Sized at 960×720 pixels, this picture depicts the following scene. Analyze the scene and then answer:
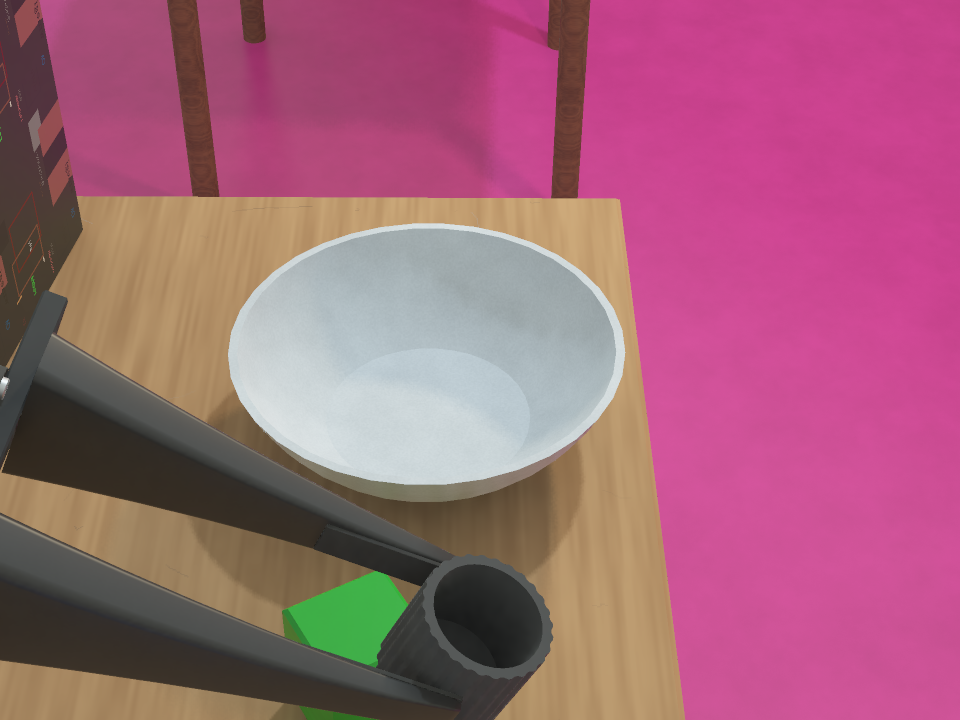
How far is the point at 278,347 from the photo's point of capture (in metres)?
0.556

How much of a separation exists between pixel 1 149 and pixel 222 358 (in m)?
0.106

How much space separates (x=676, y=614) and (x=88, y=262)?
2.647ft

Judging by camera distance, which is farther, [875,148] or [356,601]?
[875,148]

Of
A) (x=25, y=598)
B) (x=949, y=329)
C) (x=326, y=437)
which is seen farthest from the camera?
(x=949, y=329)

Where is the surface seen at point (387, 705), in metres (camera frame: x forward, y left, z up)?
(0.337, 0.019, -0.073)

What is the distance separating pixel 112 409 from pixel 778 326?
1.318 metres

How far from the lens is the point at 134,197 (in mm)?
659

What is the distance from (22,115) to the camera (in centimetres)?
56.9

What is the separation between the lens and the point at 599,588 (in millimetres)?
506

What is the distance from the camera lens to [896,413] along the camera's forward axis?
1.510 metres

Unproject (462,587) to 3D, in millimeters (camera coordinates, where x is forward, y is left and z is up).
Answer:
(362, 4, -51)

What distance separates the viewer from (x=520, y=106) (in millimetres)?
1897

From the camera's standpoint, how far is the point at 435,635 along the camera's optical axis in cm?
33.8

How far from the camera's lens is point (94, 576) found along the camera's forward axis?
31.5cm

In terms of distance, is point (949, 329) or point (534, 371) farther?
point (949, 329)
